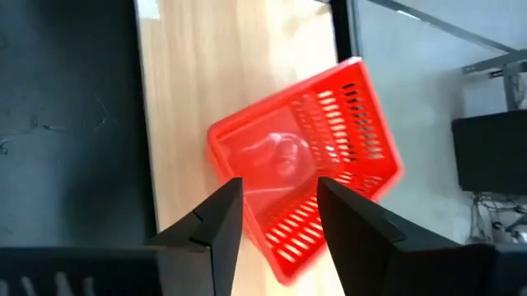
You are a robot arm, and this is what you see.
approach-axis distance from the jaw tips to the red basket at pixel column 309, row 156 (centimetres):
15
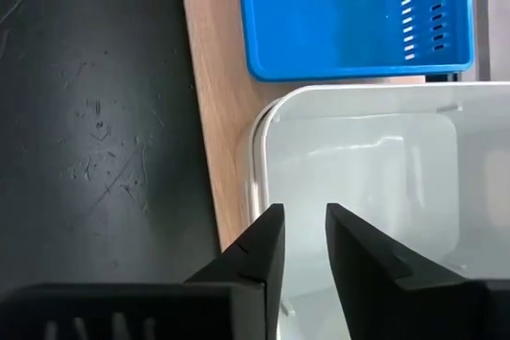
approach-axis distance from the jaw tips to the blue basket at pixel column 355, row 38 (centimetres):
19
